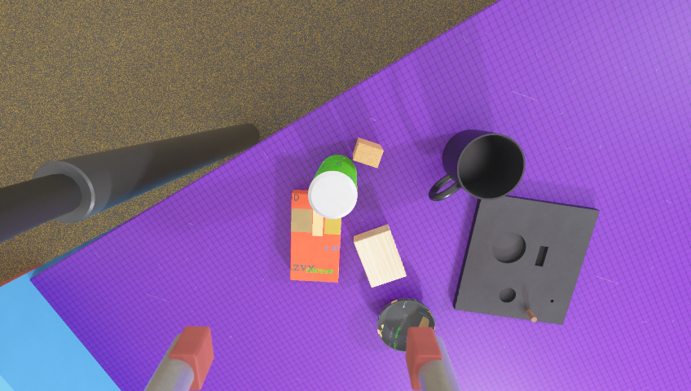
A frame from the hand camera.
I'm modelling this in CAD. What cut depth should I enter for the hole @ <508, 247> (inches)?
Approximately 0.3 inches.
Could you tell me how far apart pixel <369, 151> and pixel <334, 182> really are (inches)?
Approximately 3.2 inches.
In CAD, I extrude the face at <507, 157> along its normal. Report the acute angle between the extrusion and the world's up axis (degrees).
Approximately 89 deg.
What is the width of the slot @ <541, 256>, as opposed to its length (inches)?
Approximately 0.5 inches.
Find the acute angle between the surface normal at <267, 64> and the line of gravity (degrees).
Approximately 0 deg.
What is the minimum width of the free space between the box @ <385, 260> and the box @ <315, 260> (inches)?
Approximately 0.8 inches.
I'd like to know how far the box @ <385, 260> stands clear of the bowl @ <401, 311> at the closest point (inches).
Approximately 1.3 inches.
